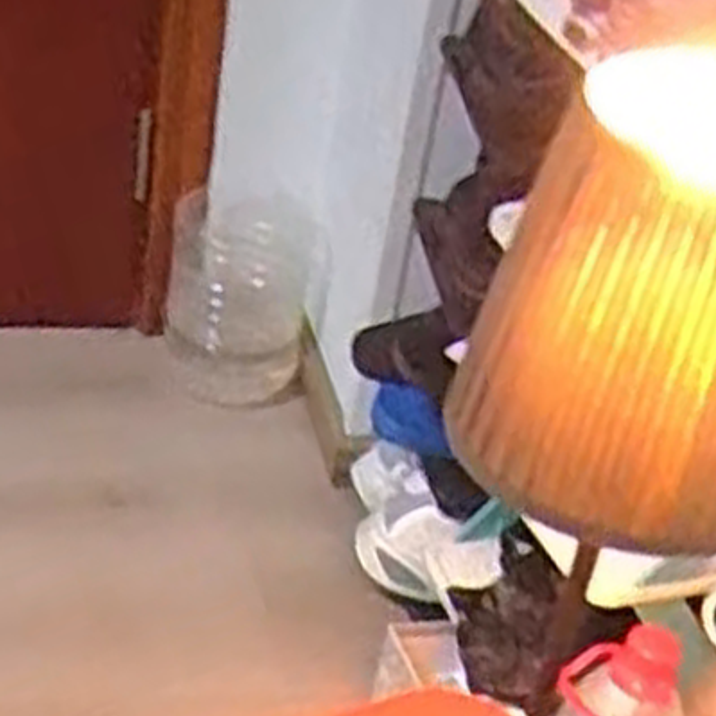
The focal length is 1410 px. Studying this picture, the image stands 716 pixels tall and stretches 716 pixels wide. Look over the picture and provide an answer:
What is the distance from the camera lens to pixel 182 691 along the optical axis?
115.5 cm

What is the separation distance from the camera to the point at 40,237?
1511 mm

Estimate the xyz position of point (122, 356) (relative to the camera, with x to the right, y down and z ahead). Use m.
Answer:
(-0.263, -0.003, 1.569)

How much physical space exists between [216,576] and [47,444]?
9.95 inches

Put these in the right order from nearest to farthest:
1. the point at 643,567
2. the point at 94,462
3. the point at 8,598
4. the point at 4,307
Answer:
the point at 643,567
the point at 8,598
the point at 94,462
the point at 4,307

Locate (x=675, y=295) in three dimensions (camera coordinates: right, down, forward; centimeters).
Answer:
(11.0, -2.1, 50.4)

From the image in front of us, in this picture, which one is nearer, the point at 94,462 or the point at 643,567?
the point at 643,567

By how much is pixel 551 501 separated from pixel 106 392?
40.68 inches

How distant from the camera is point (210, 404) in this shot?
1509 mm

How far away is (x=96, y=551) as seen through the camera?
4.279ft

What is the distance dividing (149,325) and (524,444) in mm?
1082

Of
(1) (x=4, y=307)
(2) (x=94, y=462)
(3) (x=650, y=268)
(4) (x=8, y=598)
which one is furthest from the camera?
(1) (x=4, y=307)

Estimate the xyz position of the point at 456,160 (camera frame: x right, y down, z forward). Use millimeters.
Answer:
(84, -170, 1247)

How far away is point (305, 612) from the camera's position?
49.34 inches

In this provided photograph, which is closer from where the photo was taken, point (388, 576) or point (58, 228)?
point (388, 576)

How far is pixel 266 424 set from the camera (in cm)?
148.7

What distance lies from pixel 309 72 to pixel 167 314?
0.298 metres

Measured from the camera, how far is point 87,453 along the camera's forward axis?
1418 mm

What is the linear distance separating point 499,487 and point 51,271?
3.477 ft

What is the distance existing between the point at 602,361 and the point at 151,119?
98.5 cm

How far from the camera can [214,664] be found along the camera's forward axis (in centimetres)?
118.4

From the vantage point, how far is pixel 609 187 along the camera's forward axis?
20.09 inches
